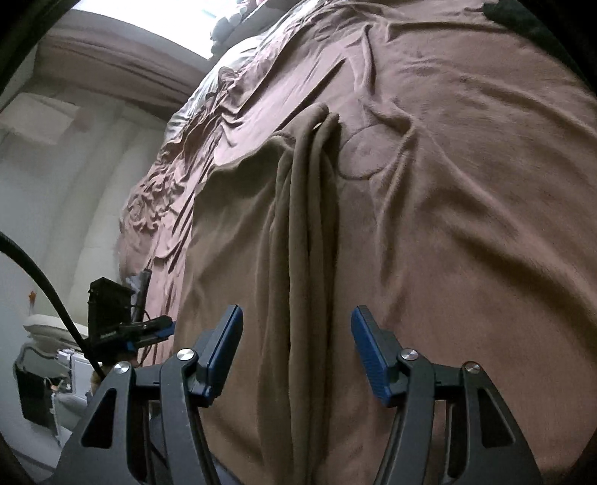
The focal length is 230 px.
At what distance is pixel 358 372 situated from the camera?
10.5 cm

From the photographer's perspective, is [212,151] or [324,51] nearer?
[324,51]

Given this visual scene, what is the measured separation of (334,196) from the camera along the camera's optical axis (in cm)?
15.8

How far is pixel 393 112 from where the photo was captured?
149 mm

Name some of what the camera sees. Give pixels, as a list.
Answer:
- dark cloth (526, 19)
- black cable (47, 291)

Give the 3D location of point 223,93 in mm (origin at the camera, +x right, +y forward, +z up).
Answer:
(-231, 607, 463)

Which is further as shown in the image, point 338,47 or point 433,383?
point 338,47

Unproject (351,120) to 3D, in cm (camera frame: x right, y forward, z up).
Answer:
(4.6, 18.1, 10.4)

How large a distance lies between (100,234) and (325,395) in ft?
4.89

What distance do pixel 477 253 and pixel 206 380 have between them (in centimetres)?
11.9

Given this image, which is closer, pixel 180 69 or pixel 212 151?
pixel 212 151

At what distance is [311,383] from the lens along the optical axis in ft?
0.37

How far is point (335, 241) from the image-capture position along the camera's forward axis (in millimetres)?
145

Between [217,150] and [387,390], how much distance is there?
0.55 m

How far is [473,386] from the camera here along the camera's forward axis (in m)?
0.05

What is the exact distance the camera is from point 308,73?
315 millimetres

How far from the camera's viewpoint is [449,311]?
0.278ft

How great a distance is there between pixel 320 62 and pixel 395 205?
32.6 cm
